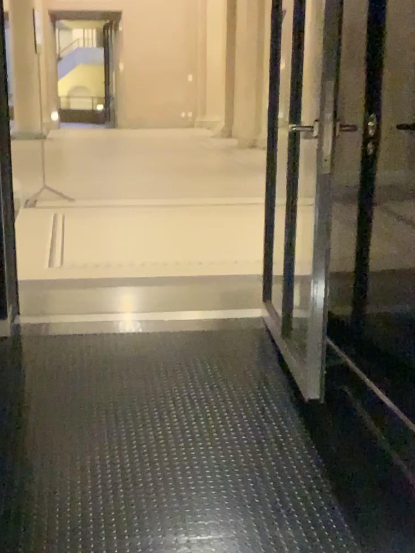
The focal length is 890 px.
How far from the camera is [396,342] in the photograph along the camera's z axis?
368cm

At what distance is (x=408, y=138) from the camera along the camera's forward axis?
375cm

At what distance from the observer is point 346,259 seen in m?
3.98

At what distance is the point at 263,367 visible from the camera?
3953mm

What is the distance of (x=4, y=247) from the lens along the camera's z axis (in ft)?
14.0

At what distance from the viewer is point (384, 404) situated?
333cm

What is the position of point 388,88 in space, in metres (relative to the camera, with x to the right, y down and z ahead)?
(0.76, -0.79, 3.84)

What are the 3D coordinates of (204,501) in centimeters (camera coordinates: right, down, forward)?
(-1, 73, 287)

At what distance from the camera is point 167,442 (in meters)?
3.25

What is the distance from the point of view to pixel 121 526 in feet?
8.87

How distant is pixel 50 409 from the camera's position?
3496 mm
